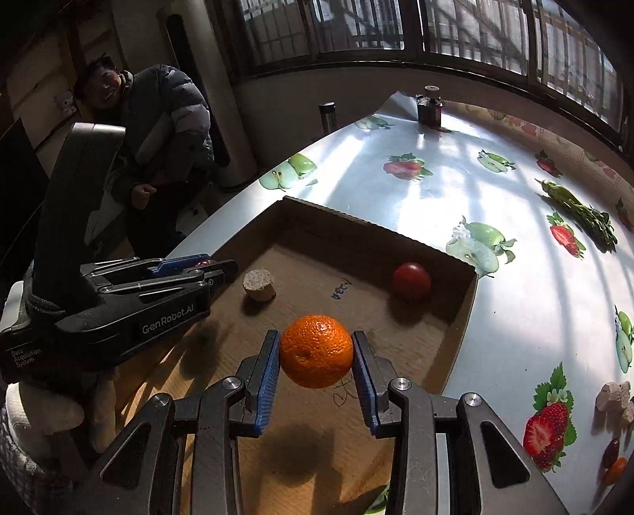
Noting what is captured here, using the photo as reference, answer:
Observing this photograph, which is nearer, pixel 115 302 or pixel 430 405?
pixel 430 405

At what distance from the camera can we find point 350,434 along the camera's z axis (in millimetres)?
133

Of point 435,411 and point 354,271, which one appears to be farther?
point 354,271

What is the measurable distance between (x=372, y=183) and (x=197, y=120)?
72.6 cm

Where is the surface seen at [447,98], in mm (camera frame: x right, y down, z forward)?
(621, -815, 778)

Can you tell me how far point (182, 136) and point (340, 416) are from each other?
0.910 metres

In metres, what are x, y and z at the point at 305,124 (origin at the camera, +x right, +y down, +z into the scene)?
(-0.052, -0.988, 1.399)

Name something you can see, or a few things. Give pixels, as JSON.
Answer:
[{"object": "tiny dark fruit", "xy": [610, 447]}]

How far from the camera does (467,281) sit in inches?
6.35

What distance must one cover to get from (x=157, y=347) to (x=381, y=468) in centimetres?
20.5

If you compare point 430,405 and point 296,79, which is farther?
point 296,79

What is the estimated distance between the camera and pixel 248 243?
0.775 feet

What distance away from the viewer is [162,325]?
95mm

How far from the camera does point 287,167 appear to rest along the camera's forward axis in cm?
32.1

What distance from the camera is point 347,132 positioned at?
39.1 cm

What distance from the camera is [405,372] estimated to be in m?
0.153

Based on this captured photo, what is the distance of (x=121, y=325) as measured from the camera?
0.237 ft

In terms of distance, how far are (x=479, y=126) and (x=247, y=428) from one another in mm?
647
